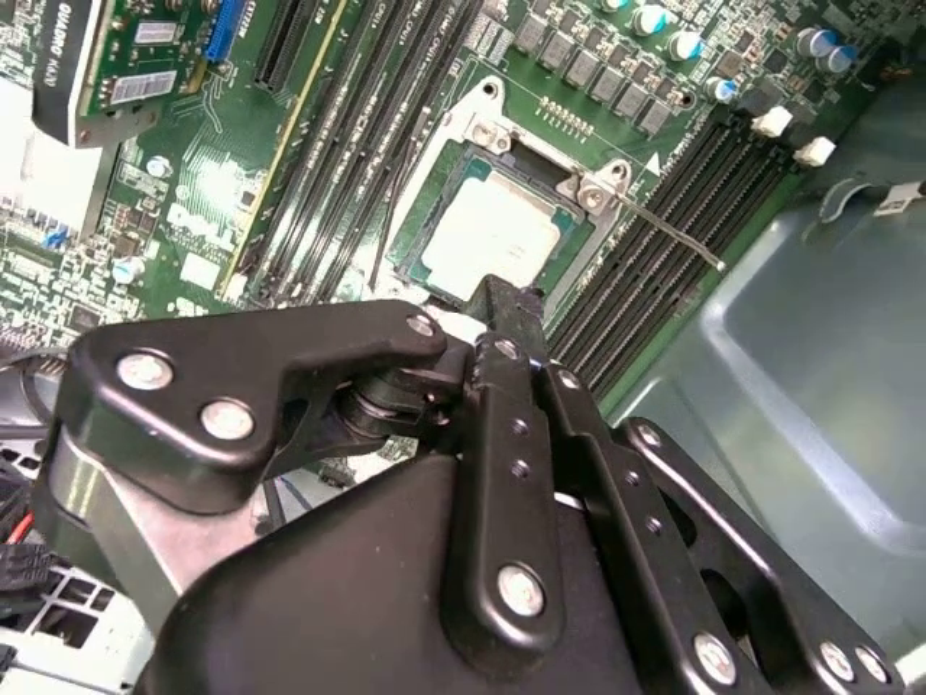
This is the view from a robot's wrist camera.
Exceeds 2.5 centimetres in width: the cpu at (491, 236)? Yep
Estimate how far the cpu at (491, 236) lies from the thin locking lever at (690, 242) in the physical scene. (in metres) 0.078 metres
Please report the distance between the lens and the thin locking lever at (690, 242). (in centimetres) 22.0 centimetres
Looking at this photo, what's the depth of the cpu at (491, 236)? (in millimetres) 215 millimetres
